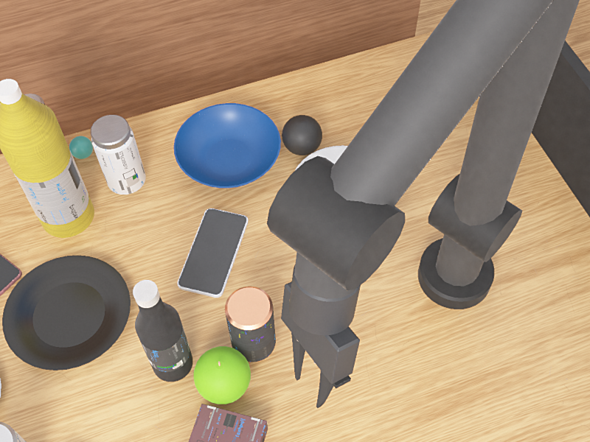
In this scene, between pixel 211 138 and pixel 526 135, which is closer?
pixel 526 135

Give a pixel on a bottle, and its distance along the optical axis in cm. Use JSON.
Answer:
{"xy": [161, 334], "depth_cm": 100.4}

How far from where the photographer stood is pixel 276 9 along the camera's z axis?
5.123ft

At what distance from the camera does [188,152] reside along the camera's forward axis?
1.332 meters

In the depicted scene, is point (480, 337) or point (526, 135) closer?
point (526, 135)

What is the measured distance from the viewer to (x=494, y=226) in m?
1.013

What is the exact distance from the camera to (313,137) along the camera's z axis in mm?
1298

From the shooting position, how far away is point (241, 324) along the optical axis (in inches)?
41.07

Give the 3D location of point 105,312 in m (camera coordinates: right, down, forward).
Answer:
(-0.290, 0.140, 1.186)

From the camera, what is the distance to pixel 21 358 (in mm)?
1133

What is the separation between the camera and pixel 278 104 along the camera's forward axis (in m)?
1.411

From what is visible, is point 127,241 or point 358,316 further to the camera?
point 127,241

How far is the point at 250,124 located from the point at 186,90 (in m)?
0.349

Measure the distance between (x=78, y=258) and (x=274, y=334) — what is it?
0.343 m

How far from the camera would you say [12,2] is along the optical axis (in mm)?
1331

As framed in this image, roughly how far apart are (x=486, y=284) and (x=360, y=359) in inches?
8.72

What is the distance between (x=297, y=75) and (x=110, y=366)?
2.089 ft

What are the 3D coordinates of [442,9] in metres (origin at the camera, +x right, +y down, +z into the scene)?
(0.503, -0.726, 2.656)

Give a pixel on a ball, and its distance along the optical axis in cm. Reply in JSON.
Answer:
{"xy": [81, 147], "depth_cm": 131.9}
